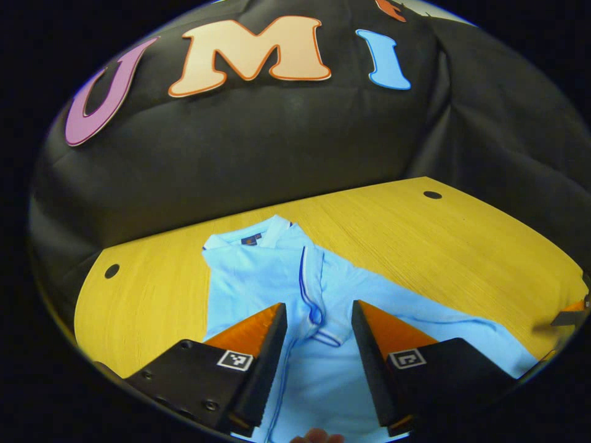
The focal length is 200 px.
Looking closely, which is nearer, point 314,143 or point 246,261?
point 246,261

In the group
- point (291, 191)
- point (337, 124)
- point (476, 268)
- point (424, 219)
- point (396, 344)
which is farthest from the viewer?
point (291, 191)

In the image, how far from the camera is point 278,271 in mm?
270

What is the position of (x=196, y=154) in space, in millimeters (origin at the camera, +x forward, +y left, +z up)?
(353, 211, 157)

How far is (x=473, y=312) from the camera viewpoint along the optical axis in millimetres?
137

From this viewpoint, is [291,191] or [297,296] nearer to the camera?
[297,296]

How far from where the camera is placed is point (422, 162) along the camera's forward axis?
511 millimetres

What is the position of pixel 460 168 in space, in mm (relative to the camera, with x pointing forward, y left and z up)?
(521, -612, 237)

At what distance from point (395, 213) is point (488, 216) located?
0.257 meters

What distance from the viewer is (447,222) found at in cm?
31.2

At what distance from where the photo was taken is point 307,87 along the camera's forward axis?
0.328 m

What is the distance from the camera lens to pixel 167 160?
337 millimetres

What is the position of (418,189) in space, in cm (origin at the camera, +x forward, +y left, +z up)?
(45.8, -33.3, 10.2)

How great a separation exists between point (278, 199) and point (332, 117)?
255 mm

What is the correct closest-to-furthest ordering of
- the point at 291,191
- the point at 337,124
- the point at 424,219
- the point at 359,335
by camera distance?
the point at 359,335 < the point at 424,219 < the point at 337,124 < the point at 291,191

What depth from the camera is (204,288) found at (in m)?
0.249

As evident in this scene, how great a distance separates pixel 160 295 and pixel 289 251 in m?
0.230

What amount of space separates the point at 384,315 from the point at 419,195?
17.09 inches

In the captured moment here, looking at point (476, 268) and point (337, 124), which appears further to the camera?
point (337, 124)

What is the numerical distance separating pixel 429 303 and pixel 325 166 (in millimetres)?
394

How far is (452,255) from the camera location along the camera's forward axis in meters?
0.232

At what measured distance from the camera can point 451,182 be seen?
0.572 m

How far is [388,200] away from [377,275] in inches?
10.22
